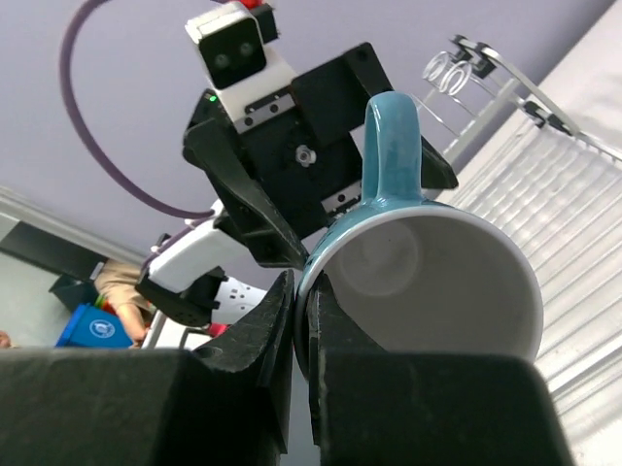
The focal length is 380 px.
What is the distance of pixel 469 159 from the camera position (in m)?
0.772

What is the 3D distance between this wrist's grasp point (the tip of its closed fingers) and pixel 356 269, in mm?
44

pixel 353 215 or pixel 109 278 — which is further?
pixel 109 278

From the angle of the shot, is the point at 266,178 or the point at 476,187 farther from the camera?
the point at 476,187

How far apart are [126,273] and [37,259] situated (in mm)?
496

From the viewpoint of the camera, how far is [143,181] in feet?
2.541

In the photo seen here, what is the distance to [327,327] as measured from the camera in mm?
88

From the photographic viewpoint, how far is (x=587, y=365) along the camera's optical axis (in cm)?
41.9

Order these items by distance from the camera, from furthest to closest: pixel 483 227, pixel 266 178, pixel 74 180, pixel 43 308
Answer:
pixel 43 308, pixel 74 180, pixel 266 178, pixel 483 227

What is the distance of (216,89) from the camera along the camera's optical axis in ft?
0.858

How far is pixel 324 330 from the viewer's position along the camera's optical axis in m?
0.085

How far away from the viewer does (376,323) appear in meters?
0.178

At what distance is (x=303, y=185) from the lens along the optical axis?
0.883 ft

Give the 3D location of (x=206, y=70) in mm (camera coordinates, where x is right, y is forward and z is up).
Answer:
(-73, 248, 105)

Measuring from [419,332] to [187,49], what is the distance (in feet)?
2.196

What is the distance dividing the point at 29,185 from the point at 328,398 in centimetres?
93.9

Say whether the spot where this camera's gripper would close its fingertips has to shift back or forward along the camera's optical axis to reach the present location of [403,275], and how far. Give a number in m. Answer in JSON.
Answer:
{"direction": "forward", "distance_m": 0.038}

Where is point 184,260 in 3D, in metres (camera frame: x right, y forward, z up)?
(-0.168, 0.474, -0.038)

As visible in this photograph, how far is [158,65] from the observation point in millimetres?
669

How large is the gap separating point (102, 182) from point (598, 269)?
0.851m

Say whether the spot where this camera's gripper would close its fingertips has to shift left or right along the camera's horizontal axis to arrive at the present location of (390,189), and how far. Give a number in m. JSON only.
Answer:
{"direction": "right", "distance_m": 0.030}

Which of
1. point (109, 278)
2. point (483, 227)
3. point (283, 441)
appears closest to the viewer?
point (283, 441)

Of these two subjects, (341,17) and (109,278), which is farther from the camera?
(109,278)

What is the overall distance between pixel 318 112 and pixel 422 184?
0.088m

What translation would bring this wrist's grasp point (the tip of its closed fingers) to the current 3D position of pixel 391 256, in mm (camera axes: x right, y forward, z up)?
(41, 37, 6)

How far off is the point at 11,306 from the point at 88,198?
245.8 centimetres

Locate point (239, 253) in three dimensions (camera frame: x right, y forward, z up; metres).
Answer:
(-0.091, 0.440, -0.027)
